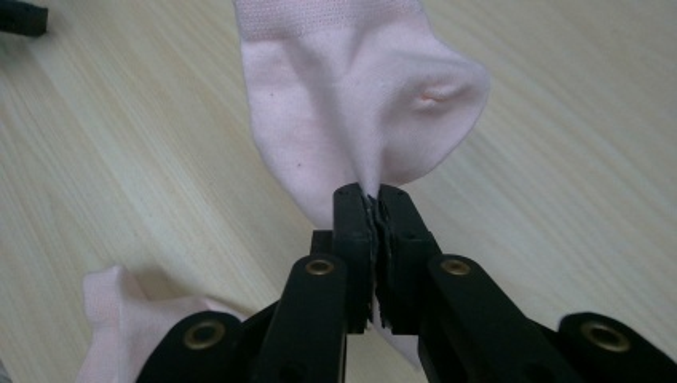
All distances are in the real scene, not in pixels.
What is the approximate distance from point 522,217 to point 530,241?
0.015 metres

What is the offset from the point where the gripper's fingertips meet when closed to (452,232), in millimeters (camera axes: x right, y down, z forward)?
(59, 18, 94)

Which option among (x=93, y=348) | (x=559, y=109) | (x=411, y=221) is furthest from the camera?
(x=559, y=109)

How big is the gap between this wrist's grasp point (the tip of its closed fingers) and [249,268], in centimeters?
11.7

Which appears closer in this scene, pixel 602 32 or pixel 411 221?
pixel 411 221

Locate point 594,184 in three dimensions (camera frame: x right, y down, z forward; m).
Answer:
(0.156, -0.004, 0.210)

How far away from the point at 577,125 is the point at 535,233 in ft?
0.251

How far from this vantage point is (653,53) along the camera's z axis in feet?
0.743

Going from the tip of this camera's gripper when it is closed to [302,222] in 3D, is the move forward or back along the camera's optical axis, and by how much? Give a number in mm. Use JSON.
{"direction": "forward", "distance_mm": 97}

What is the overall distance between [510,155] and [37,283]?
0.297 metres

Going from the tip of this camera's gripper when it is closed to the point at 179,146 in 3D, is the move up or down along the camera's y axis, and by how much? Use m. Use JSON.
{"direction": "up", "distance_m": 0.036}

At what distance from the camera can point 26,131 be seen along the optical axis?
0.748 feet

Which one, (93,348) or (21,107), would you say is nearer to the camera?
(93,348)

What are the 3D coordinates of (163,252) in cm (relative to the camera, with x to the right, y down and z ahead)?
(-10.5, 3.7, 20.8)

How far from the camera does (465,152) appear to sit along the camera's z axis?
0.216 meters

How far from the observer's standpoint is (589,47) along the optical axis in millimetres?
229

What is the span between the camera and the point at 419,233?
7.9 centimetres

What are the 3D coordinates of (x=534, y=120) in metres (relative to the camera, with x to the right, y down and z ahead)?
(0.125, -0.045, 0.219)

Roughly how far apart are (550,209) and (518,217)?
2.0 cm

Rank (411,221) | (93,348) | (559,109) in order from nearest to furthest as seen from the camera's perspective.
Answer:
(411,221) < (93,348) < (559,109)

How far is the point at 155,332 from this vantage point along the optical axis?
0.645ft

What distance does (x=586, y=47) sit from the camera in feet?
0.752

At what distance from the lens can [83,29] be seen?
0.807 feet

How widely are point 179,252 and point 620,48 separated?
31.2 cm

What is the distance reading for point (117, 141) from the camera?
225mm

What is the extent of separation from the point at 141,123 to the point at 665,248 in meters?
0.329

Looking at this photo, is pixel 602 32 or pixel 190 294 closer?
pixel 190 294
